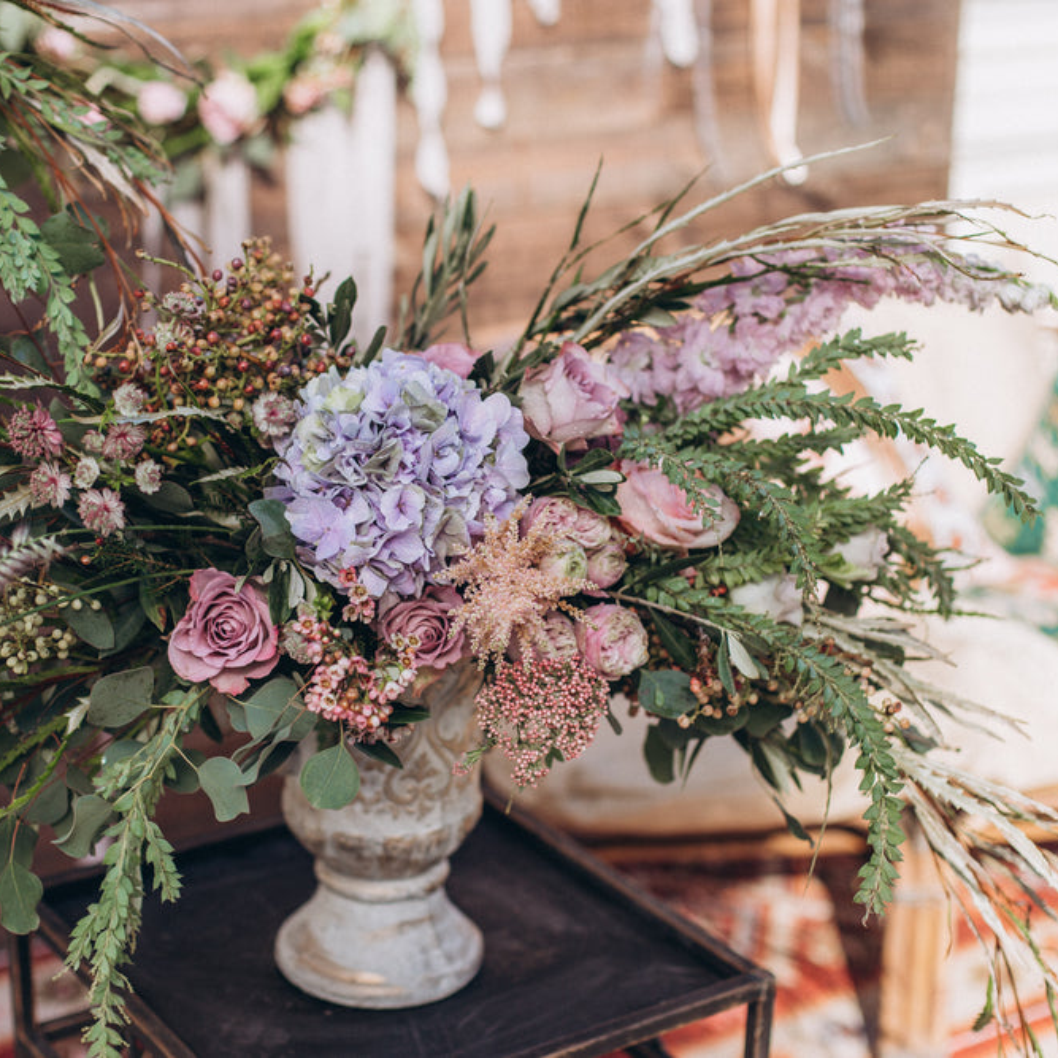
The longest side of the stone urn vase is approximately 10.4 inches.
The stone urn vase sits 49.9 inches from the camera.
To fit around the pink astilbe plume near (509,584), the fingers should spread 3.2 inches.
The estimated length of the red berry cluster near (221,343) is 5.8 inches.
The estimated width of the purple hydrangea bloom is 6.1 inches.
